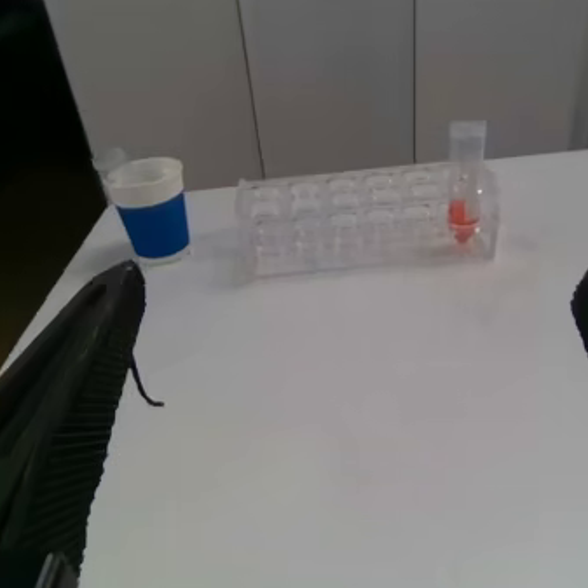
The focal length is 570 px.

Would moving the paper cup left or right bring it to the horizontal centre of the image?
right
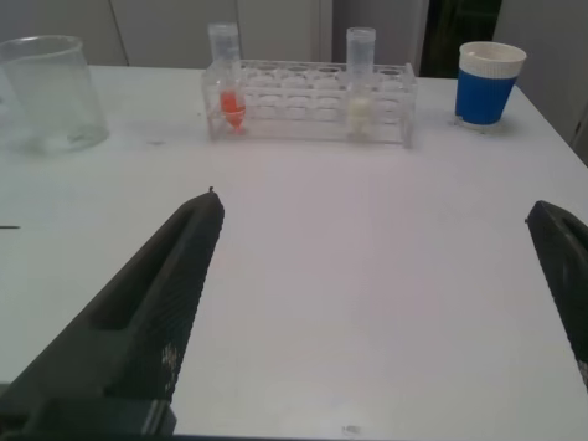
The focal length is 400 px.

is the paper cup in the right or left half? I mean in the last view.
right
